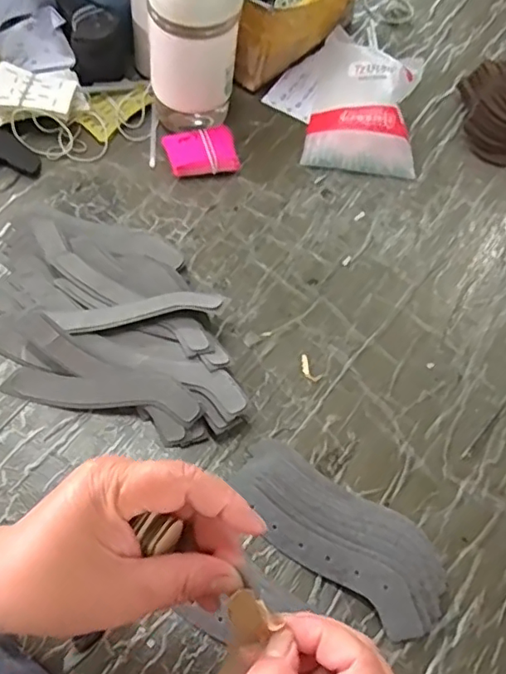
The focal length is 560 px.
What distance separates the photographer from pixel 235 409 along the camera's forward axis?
44.2 centimetres

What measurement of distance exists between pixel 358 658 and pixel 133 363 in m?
0.293

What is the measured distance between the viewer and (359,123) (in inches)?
24.31

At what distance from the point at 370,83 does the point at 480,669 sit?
55.4 cm

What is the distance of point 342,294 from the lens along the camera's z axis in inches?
21.36

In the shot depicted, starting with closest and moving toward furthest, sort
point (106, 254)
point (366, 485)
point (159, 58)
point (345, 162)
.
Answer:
1. point (366, 485)
2. point (106, 254)
3. point (159, 58)
4. point (345, 162)

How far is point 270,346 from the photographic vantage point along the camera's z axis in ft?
1.657

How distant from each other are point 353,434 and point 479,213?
0.289 meters

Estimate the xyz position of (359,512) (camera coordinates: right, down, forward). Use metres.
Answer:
(0.082, 0.137, 0.428)

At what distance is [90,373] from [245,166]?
284 millimetres

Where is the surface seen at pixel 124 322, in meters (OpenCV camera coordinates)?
(-0.108, -0.011, 0.461)

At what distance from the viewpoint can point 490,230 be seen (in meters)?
0.604

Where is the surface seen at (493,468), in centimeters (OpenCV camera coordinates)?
(19.8, 11.1, 47.2)

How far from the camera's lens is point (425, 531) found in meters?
0.436

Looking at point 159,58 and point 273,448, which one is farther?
point 159,58

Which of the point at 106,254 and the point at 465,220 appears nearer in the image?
the point at 106,254

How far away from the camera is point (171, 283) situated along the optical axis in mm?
506

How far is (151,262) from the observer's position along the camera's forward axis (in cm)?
51.2

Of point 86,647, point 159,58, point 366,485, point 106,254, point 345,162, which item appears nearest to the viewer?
point 86,647

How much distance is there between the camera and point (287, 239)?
1.856ft

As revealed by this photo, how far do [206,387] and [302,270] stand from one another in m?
0.166

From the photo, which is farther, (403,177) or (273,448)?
(403,177)

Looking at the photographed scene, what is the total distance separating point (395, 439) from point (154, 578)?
294 millimetres
